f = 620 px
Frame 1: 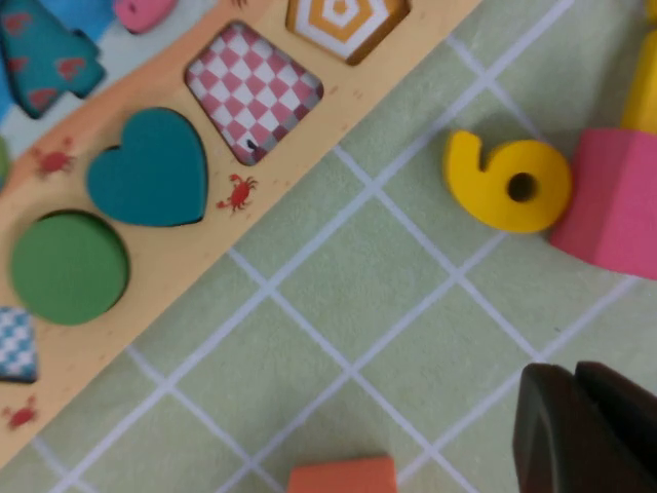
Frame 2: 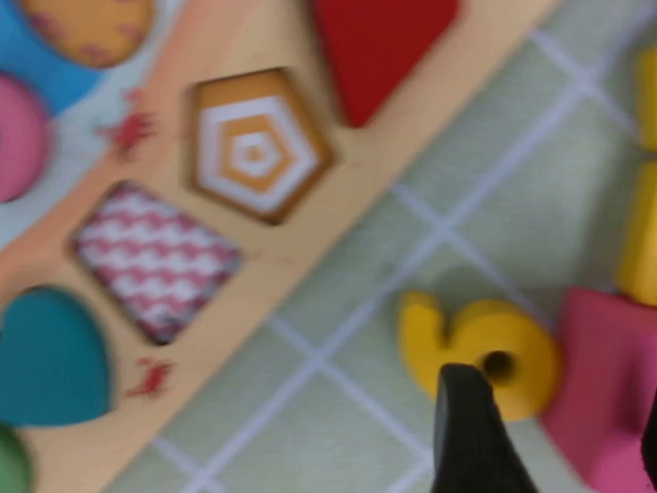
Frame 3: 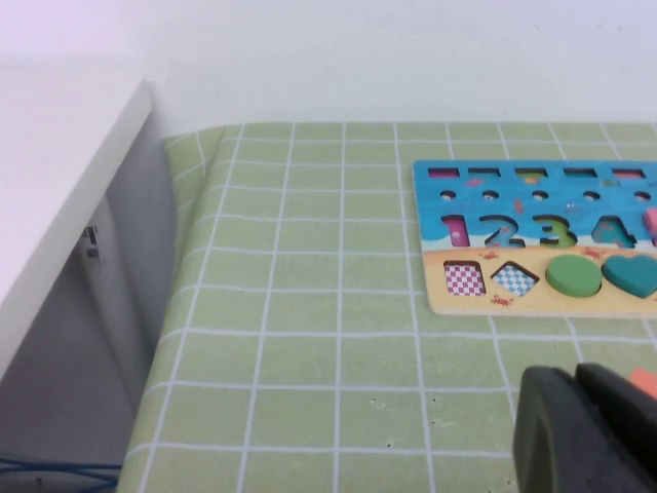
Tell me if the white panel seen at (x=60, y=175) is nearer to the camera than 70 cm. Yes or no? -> yes
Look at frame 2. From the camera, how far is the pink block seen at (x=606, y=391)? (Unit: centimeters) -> The depth is 12.8 cm.
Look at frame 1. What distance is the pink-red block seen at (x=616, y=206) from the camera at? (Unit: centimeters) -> About 16.4 cm from the camera.
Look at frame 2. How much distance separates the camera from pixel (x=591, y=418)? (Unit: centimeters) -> It's 13.2 cm away.
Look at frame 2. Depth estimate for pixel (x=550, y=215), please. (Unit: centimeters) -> Somewhere near 15.2 cm.
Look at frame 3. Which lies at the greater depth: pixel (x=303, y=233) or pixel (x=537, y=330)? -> Pixel (x=303, y=233) is further.
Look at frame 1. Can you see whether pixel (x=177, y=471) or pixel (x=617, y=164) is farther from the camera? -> Pixel (x=177, y=471) is deeper.
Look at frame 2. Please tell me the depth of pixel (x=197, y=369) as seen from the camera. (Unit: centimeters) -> 15.8 cm, roughly.
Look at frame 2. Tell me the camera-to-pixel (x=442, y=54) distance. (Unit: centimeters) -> Maybe 14.0 cm.
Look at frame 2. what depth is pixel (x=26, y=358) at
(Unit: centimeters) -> I'd say 15.3 cm.
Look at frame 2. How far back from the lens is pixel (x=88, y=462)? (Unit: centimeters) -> Somewhere near 16.5 cm.
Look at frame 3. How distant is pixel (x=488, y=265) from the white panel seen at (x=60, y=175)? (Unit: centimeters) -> Best guess: 32.0 cm.
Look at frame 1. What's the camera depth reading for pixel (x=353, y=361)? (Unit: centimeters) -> It's 21.0 cm away.
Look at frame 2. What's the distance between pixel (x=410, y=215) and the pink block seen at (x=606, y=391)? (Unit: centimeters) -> It's about 5.8 cm.
